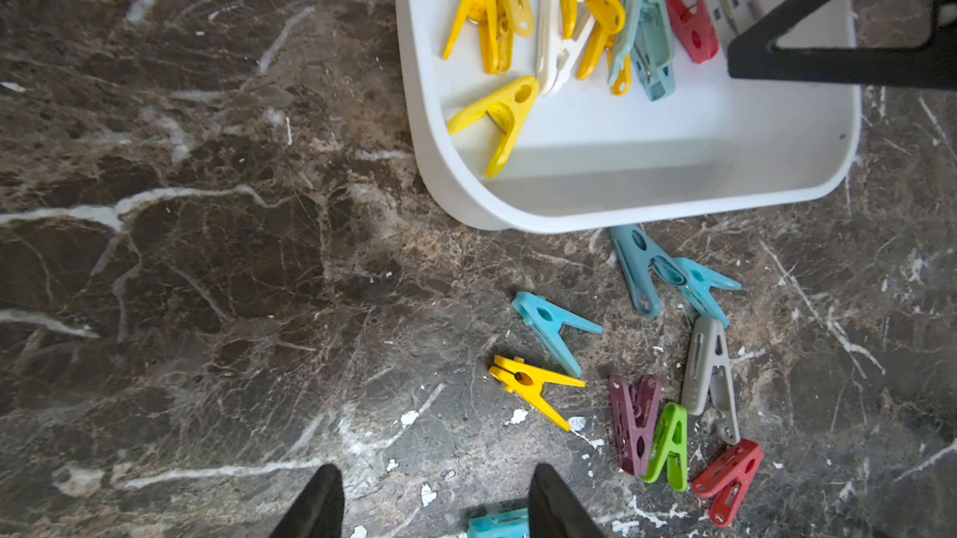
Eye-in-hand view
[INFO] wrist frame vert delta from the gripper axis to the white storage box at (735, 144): up by 2.2 inches
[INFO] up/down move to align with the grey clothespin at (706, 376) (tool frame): down by 2.5 inches
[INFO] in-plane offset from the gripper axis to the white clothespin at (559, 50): right by 2.7 inches, up by 4.1 inches
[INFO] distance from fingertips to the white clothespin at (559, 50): 8.3 inches
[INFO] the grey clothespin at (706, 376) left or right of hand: right
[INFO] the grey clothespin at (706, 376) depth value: 8.9 inches
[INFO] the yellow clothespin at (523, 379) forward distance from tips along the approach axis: 3.7 inches
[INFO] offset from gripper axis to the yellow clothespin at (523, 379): right by 2.0 inches, down by 1.9 inches
